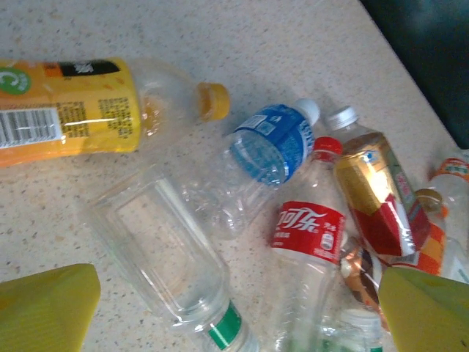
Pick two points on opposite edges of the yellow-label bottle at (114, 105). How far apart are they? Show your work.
Physical span ≈ 5.7 cm
Opposite edges: (113, 58), (115, 151)
Apparent span = √((115 − 113)² + (151 − 58)²) = 93 px
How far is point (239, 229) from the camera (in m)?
0.207
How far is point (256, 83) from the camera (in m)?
0.305
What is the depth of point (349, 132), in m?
0.315
